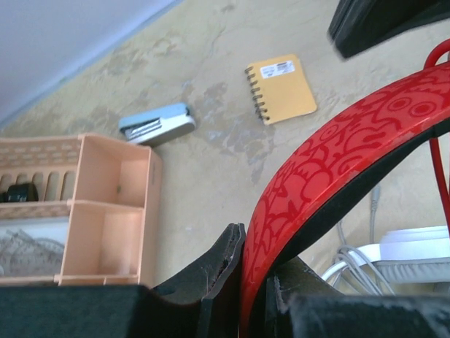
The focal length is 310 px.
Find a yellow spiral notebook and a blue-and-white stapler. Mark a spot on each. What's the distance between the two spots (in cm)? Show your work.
Yellow spiral notebook: at (284, 101), depth ≈ 46.0 cm
Blue-and-white stapler: at (153, 127), depth ≈ 44.2 cm
Offset in the image plane ≈ 19.1 cm
Depth offset = 46.0 - 44.2 = 1.8 cm
Straight-line distance = √(offset in the image plane² + depth offset²) = √(19.1² + 1.8²) = 19.2 cm
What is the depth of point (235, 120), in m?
0.47
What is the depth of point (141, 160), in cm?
44.8
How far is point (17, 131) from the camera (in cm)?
47.9
